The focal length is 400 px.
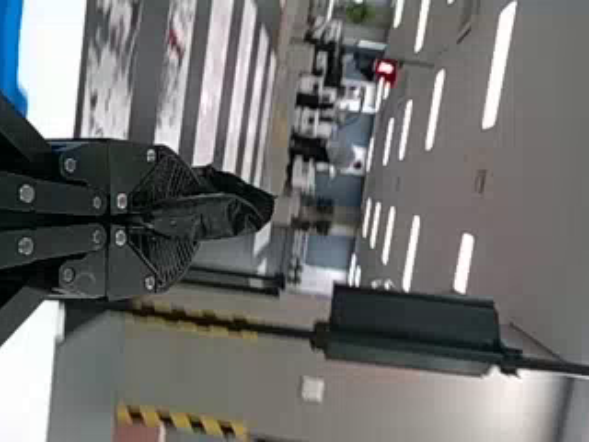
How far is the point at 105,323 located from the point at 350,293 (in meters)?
1.377

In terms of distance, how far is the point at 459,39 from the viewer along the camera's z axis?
557.1cm

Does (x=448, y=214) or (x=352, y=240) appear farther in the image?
(x=352, y=240)

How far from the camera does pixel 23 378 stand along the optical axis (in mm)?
491

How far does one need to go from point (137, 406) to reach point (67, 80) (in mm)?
2419

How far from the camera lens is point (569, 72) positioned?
2.724 metres

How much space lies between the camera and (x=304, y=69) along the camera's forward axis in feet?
21.494

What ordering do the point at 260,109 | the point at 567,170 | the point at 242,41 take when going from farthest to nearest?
the point at 260,109
the point at 242,41
the point at 567,170

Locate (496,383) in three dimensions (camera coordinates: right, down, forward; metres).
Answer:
(1.197, 0.971, 2.272)

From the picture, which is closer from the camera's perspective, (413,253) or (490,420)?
(490,420)

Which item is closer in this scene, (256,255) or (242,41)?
(242,41)

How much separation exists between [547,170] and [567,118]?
39.1 centimetres

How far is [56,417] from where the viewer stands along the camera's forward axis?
188.6cm

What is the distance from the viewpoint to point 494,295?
11.158 feet

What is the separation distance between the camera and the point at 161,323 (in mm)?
2399

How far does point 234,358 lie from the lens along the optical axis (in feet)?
7.808

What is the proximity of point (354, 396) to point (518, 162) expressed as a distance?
243.7cm

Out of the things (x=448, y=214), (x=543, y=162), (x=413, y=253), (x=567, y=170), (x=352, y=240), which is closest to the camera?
(x=567, y=170)

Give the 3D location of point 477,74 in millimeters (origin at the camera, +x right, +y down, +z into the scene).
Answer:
(2218, -1778, 4642)

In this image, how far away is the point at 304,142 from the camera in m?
9.049

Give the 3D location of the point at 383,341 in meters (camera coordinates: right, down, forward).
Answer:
(0.356, 0.480, 1.560)

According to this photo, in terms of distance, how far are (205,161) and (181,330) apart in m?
1.593

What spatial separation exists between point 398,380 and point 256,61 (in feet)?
13.088
